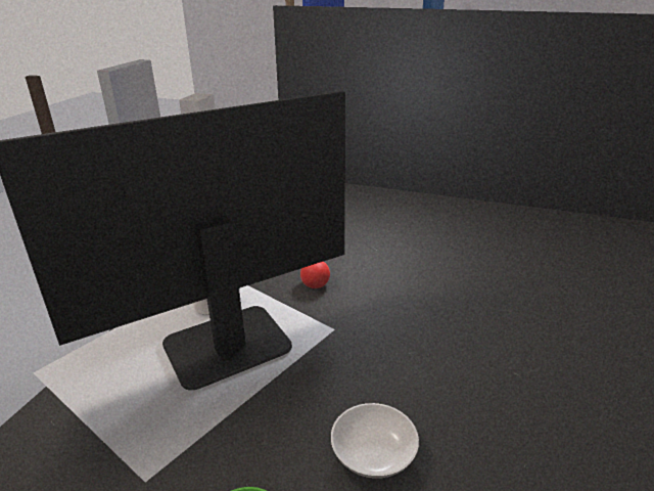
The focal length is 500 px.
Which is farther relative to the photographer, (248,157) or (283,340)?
(283,340)

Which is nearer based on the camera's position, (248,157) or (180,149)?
(180,149)

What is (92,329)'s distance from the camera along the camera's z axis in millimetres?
838

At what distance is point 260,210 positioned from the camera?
2.972 feet

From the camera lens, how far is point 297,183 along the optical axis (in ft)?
3.029

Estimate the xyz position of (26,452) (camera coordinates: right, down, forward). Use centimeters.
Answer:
(-46.8, 32.1, 79.5)

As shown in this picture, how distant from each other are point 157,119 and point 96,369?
498 millimetres

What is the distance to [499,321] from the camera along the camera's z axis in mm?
1059

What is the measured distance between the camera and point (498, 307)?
3.615ft

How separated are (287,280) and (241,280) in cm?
26.3

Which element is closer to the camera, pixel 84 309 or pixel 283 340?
pixel 84 309

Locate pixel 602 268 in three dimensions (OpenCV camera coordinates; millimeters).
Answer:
(678, 57, 1234)

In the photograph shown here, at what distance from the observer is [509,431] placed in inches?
32.05

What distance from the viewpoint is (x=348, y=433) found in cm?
80.4

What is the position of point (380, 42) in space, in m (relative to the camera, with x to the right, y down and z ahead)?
(0.156, -0.593, 1.468)

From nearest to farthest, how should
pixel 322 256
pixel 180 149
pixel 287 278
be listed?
pixel 180 149, pixel 322 256, pixel 287 278

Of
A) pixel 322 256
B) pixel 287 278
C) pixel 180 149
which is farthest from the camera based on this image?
pixel 287 278

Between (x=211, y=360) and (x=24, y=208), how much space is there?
1.367 feet

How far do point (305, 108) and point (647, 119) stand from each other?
1.009 m

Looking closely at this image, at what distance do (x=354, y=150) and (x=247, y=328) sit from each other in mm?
826

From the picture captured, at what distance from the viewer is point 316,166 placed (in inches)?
36.53

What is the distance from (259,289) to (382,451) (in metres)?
0.509

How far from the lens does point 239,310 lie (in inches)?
37.17
